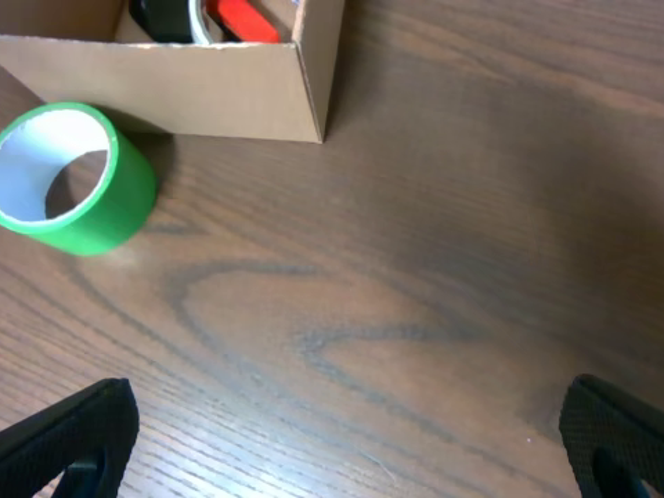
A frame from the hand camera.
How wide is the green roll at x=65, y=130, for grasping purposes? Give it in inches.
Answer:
3.9 inches.
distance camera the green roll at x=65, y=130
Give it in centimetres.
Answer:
30.3 centimetres.
